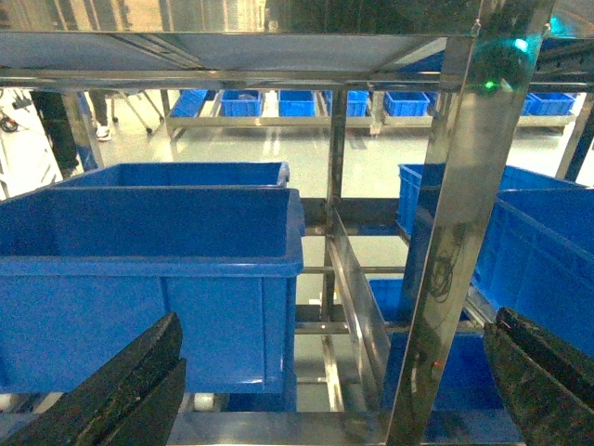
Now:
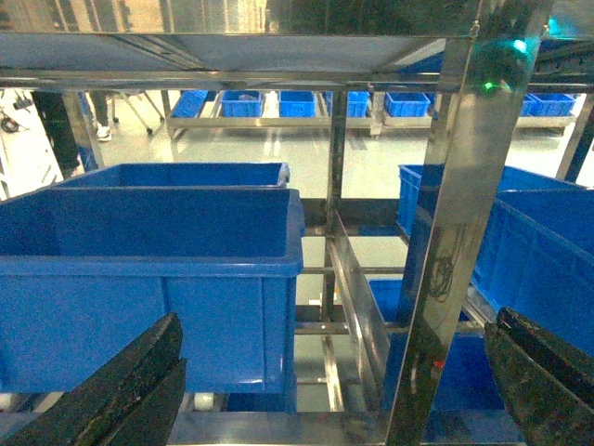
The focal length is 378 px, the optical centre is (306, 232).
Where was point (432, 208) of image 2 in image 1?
[433, 208]
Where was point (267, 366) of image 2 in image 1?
[267, 366]
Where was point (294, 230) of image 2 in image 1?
[294, 230]
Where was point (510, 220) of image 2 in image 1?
[511, 220]
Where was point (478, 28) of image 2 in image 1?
[479, 27]
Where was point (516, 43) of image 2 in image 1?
[517, 42]
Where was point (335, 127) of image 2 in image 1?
[335, 127]
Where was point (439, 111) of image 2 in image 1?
[439, 110]
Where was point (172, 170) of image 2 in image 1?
[171, 170]
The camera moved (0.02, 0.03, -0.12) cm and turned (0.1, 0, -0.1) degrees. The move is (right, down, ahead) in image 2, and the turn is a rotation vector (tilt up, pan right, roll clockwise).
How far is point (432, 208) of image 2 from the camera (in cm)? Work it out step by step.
In image 1: (433, 208)
Lens distortion: small
With the camera's turn undone = (433, 208) rotated by (-0.1, 0, 0.1) degrees = (433, 209)
Shift in x = 433 − 432 = 1 px, too small to triangulate
Estimated depth ≈ 25.2 cm
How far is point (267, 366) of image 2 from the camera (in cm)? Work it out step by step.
In image 1: (267, 366)
Lens distortion: small
With the camera's turn undone = (267, 366) rotated by (-0.1, 0, 0.1) degrees = (267, 367)
Shift in y = 367 − 366 = 1 px, too small to triangulate
Estimated depth ≈ 42.7 cm
